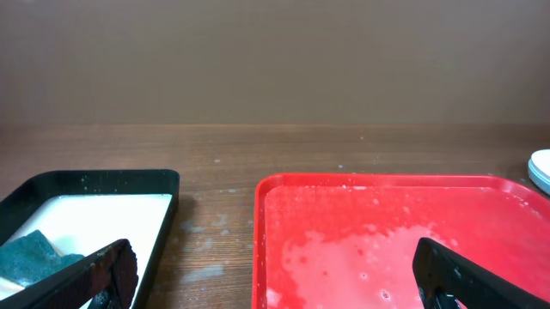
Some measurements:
How far left or right, up or down, and forward or back must the fingertips move to reach the green sponge? In inches, please.
Answer: The displacement from the fingertips to the green sponge in the end-effector frame is 8.6 inches to the left, 4.9 inches down and 4.3 inches forward.
lateral delta fingertips to the tray at (x=342, y=222)
In inches, please.
Answer: With respect to the gripper tips, the lateral displacement of the tray at (x=342, y=222) is 3.3 inches to the right.
What's the distance to the tray at (x=342, y=222) from the camera position? In inches, please.
Answer: The estimated depth of the tray at (x=342, y=222) from the camera is 13.8 inches.
